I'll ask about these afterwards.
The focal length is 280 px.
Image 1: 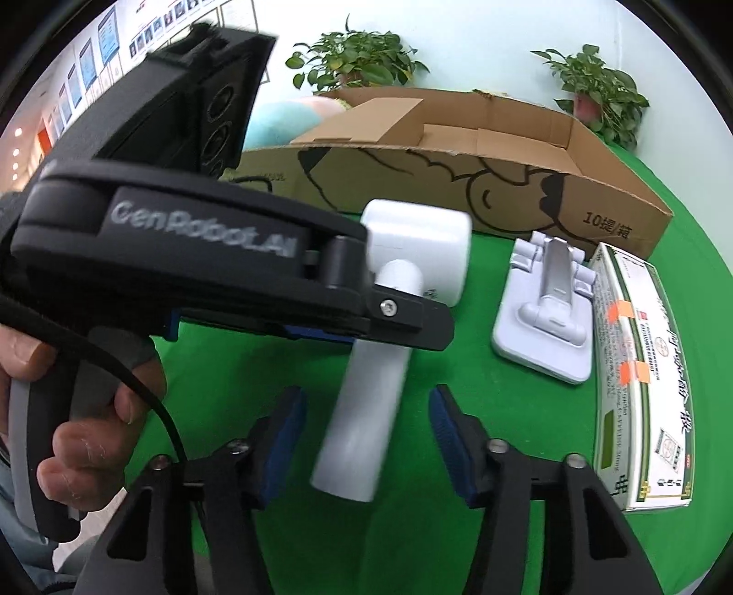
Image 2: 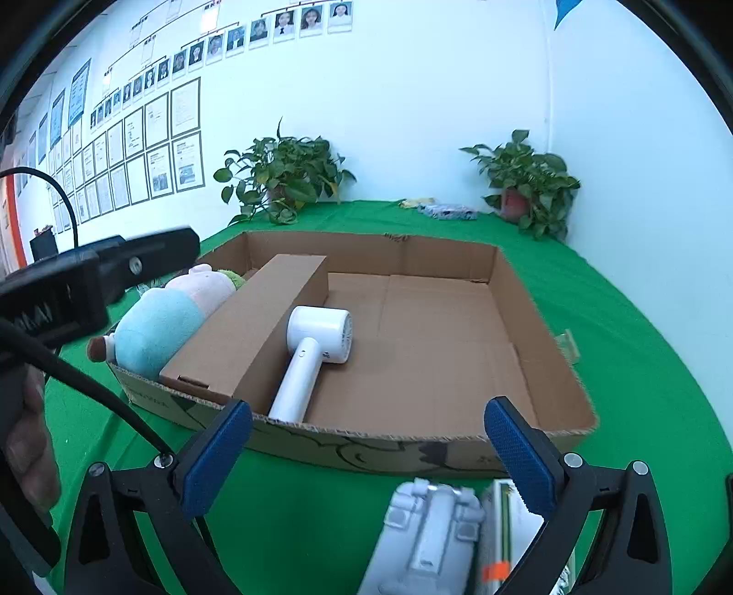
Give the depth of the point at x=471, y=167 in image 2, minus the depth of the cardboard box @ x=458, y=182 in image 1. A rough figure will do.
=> 818mm.
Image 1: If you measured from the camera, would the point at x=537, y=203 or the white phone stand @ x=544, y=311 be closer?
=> The white phone stand @ x=544, y=311.
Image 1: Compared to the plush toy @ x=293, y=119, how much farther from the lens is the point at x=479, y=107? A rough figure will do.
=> 142mm.
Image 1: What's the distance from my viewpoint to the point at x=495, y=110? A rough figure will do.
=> 351mm.
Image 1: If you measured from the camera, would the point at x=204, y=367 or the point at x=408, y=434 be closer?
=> The point at x=408, y=434.
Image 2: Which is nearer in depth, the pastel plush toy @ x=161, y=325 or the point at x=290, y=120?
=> The pastel plush toy @ x=161, y=325.
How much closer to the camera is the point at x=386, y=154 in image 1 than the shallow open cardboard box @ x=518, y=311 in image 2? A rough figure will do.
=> 139mm.
